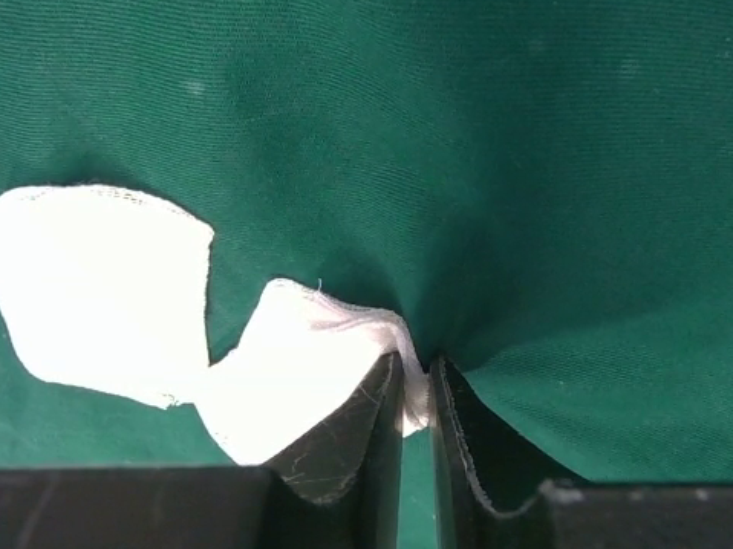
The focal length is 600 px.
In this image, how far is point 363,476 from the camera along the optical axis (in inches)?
3.07

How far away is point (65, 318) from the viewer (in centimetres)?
15.7

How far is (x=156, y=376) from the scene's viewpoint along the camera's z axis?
171mm

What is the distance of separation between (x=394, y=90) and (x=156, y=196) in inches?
2.19

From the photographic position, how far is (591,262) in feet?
0.378

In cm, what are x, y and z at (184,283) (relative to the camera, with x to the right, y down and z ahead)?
(-4.2, 0.2, 14.3)

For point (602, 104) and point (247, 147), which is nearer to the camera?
point (602, 104)

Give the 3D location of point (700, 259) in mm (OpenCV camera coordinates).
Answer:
(64, -3, 109)

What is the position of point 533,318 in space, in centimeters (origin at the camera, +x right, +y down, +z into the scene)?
(3.6, 1.0, 12.8)

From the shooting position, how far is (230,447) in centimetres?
19.0

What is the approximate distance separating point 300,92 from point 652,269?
0.074 m

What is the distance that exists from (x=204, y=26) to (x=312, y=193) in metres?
0.035

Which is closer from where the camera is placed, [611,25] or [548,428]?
[611,25]

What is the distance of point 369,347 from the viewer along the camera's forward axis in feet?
0.478

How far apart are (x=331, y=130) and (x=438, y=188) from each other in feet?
0.072

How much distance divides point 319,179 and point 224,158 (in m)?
0.018

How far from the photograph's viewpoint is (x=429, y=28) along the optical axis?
92mm

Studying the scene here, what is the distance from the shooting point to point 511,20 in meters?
0.089

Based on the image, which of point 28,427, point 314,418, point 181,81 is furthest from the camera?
point 28,427

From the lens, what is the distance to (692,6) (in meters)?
0.082

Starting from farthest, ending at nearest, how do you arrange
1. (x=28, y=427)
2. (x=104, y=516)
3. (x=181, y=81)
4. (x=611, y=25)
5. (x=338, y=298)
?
(x=28, y=427) → (x=338, y=298) → (x=181, y=81) → (x=611, y=25) → (x=104, y=516)

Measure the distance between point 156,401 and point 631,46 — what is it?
0.506 feet

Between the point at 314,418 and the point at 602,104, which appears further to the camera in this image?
the point at 314,418
